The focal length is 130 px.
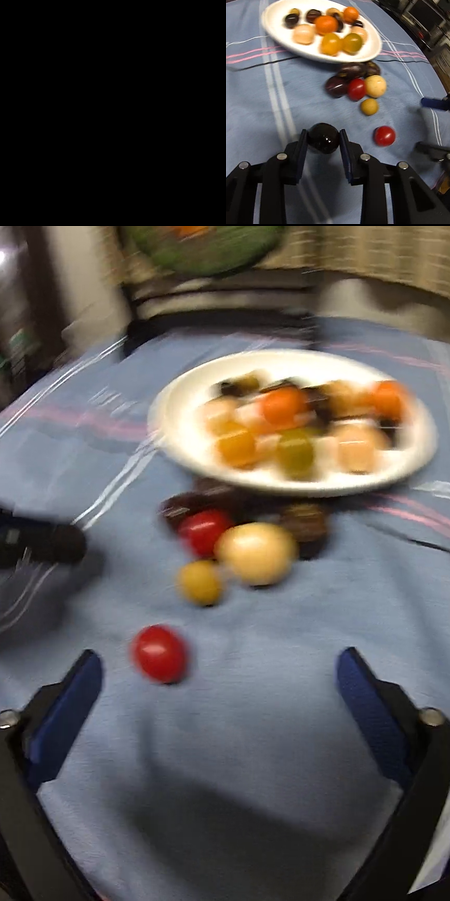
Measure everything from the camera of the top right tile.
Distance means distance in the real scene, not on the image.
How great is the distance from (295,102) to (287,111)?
17mm

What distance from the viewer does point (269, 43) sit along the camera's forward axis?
178 millimetres

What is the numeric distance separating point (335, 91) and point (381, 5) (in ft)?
4.445

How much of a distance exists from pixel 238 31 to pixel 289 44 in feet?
0.482

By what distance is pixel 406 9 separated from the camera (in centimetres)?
100.1

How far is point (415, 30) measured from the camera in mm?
801

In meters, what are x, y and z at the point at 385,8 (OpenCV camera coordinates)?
(0.519, -0.994, 0.907)

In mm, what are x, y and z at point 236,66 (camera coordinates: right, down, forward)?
(-155, -67, 142)

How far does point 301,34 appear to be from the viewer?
6.84 inches

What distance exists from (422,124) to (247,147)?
30.7cm

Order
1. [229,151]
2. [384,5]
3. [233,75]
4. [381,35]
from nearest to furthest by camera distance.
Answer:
1. [229,151]
2. [233,75]
3. [381,35]
4. [384,5]

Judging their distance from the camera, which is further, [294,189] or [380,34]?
[380,34]

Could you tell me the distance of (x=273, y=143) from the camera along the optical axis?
132 millimetres

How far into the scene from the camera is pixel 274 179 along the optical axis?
0.056 meters

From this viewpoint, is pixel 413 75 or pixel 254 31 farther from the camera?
pixel 413 75

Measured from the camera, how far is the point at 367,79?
0.641ft

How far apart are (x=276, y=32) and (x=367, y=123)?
0.713ft

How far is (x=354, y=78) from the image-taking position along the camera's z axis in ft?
0.598

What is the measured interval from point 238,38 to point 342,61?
0.666 feet

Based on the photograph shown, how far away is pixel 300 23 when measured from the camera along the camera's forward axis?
0.216m

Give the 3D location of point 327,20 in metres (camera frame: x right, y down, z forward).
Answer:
(-0.016, -0.170, 0.196)

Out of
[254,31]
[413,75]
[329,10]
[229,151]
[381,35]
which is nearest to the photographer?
[229,151]

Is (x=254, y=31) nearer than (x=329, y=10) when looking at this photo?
Yes
